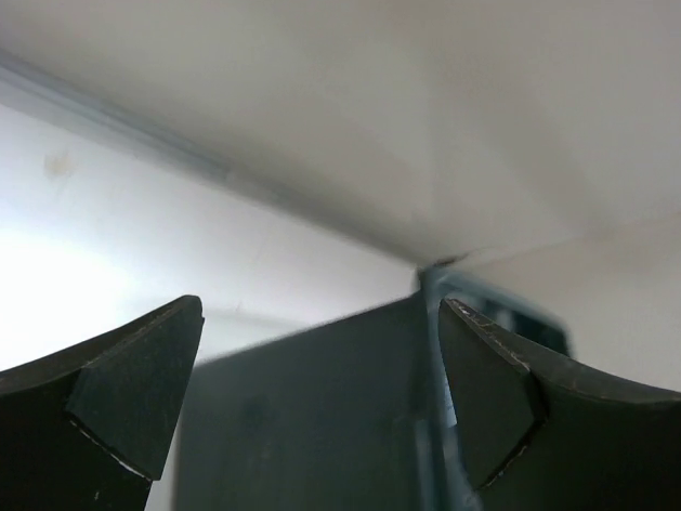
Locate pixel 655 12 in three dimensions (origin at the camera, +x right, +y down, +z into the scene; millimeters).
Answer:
(312, -241, 426)

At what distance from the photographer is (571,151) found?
64.0 cm

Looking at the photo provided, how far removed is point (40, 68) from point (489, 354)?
0.557 metres

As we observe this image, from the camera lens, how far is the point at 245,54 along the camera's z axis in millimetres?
451

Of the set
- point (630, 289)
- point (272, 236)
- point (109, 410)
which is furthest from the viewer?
point (630, 289)

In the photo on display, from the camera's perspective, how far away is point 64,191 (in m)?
0.444

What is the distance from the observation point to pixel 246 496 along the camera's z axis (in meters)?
0.358

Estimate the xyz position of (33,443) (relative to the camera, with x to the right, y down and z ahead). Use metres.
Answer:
(-0.049, 0.030, 0.066)

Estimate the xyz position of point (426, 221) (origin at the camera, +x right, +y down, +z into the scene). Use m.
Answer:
(0.168, -0.067, 0.840)

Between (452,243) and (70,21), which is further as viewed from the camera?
(452,243)

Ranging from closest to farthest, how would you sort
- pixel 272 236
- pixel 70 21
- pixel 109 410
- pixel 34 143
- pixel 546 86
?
pixel 109 410 < pixel 70 21 < pixel 34 143 < pixel 546 86 < pixel 272 236

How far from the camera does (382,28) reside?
1.411 ft

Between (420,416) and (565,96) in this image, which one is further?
(565,96)

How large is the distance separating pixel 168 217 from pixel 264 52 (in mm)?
231

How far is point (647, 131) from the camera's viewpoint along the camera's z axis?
0.598m

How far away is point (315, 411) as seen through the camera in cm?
32.2

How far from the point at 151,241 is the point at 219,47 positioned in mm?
234

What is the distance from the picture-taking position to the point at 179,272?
0.519m

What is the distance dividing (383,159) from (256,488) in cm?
46.6

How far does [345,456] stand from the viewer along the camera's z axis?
290mm

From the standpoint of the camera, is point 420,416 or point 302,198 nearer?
point 420,416

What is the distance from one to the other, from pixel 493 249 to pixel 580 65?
55.5 cm
